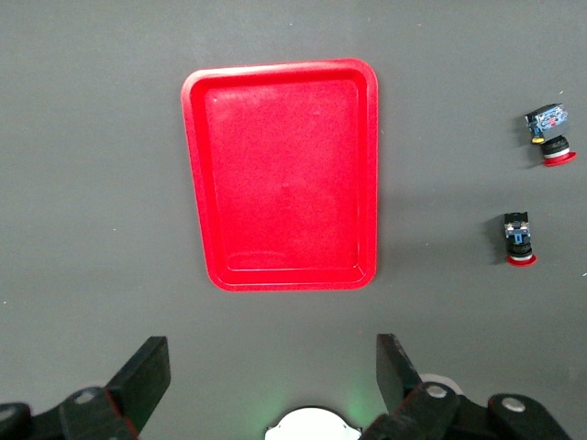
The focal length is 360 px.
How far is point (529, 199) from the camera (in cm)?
51.8
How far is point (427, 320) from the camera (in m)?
0.59
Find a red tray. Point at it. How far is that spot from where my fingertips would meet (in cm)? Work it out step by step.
Where the fingertips would meet: at (274, 358), depth ≈ 16.4 cm
Red tray: at (282, 135), depth ≈ 51.4 cm
Forward = object depth - fingertip depth = 51.4 - 16.4 = 35.0 cm
Right of the fingertips ≈ -1.0 cm
Down from the fingertips ≈ -19.1 cm
Distance = √(forward² + right² + down²) = √(35.0² + (-1.0)² + (-19.1)²) = 39.9 cm
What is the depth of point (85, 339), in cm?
65.7
